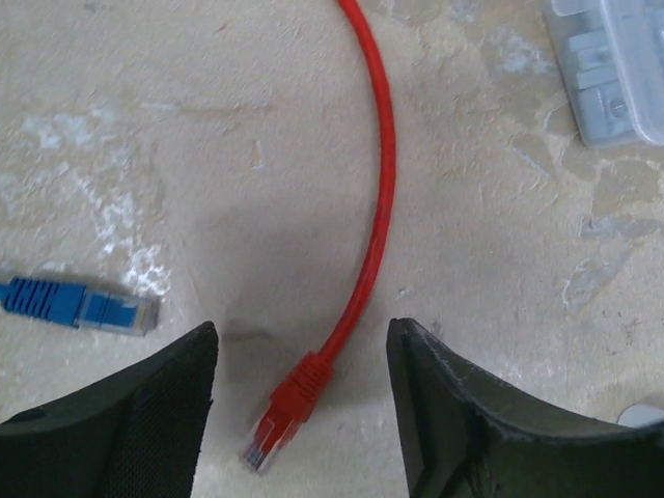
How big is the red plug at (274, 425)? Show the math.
Real size ≈ 4.4 cm
Opposite edges: (245, 463), (326, 361)
Apparent size = √((326 − 245)² + (463 − 361)²) = 130 px
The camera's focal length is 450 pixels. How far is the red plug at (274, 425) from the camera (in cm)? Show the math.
Depth = focal length × real size ÷ apparent size = 450 × 4.4 ÷ 130 = 15.2 cm
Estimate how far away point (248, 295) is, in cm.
15.7
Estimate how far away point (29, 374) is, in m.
0.151
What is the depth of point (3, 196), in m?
0.147
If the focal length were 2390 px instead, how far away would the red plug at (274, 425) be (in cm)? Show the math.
Depth = focal length × real size ÷ apparent size = 2390 × 4.4 ÷ 130 = 80.9 cm
